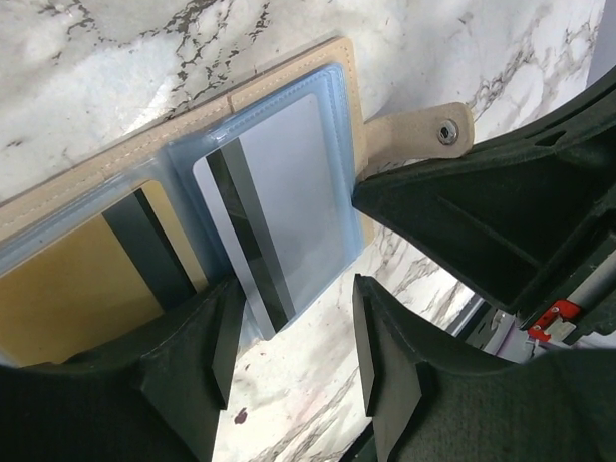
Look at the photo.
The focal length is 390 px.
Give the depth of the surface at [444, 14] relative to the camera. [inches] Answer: 7.5 inches.
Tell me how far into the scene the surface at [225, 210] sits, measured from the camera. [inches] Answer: 5.0 inches.
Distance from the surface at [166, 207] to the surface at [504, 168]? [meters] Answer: 0.116 meters.
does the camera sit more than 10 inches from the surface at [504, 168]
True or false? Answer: False.
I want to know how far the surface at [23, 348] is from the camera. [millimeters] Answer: 103 millimeters.
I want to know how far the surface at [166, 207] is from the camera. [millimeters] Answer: 118 millimeters.
